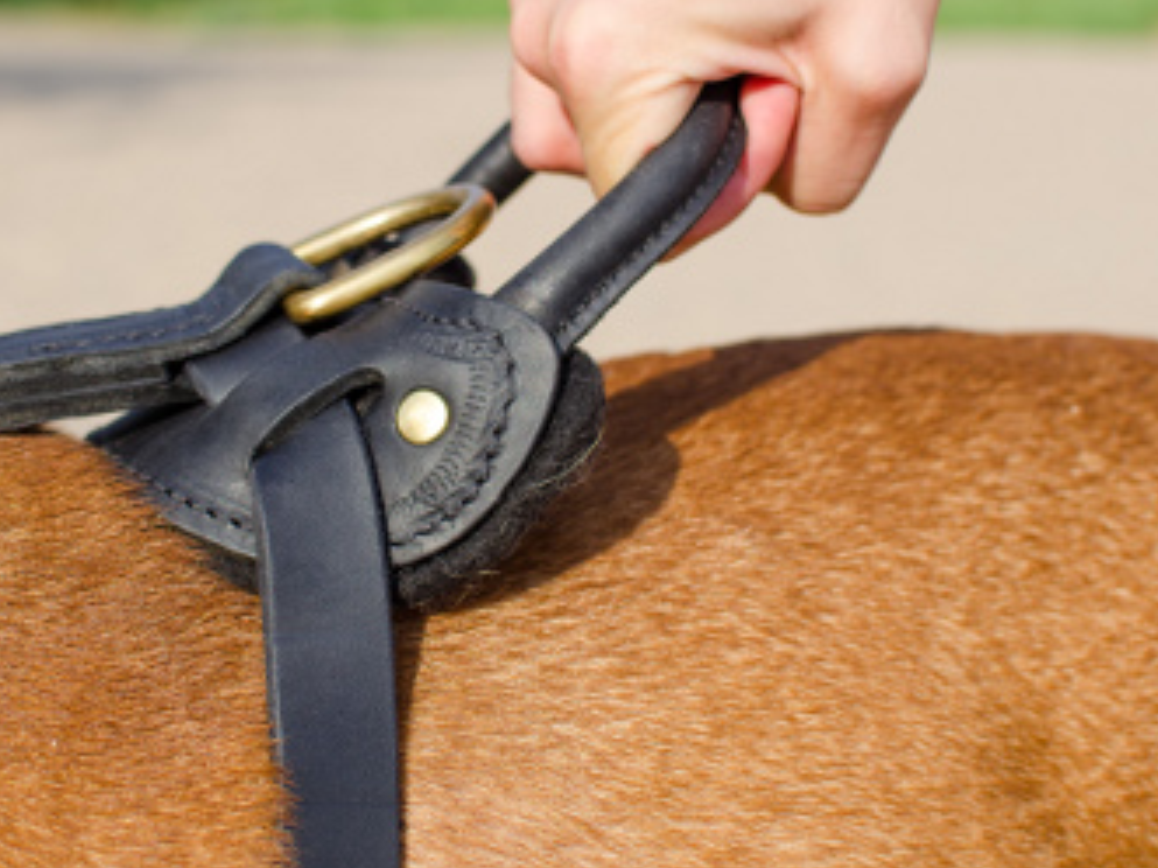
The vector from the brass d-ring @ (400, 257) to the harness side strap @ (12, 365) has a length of 8.9 centimeters.
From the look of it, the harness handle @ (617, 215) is 56.7 centimeters from the camera.
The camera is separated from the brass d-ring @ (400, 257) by 56.9 centimeters.
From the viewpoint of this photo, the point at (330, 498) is 54.1 centimeters away.
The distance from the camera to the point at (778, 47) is 60.2 centimeters.
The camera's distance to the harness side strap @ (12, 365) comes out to 57.6 centimeters.
